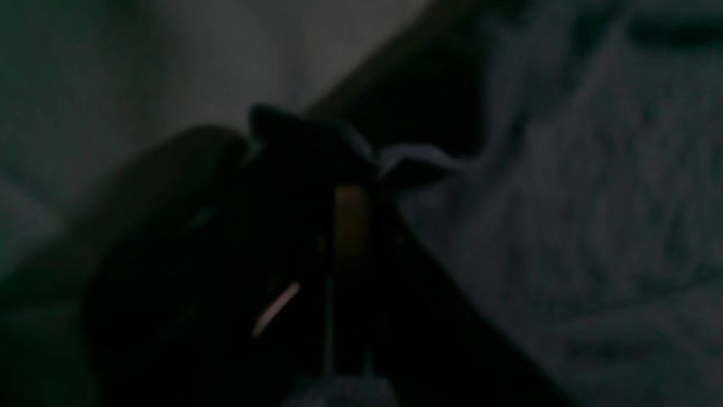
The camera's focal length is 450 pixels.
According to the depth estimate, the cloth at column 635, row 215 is 8.3 inches from the camera.
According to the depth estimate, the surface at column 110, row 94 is 5.0 inches from the camera.
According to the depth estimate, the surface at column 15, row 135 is 4.7 inches from the camera.
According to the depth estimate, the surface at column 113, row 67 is 5.0 inches from the camera.
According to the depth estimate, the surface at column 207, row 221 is 5.2 inches from the camera.
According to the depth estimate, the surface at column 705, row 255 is 9.2 inches from the camera.
